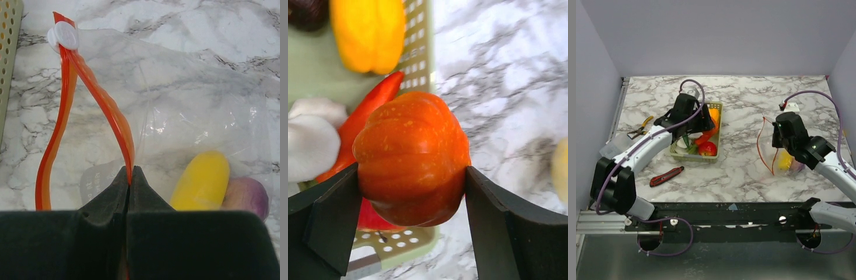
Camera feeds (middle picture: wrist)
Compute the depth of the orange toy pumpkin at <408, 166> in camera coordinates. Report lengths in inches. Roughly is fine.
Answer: 4
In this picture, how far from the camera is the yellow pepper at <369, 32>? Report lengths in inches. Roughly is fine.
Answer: 8
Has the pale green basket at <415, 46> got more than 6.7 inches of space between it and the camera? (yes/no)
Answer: Yes
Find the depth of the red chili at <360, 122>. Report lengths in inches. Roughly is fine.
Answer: 9
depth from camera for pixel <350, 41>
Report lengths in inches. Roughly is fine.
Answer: 8
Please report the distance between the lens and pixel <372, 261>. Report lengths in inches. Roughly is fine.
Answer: 8
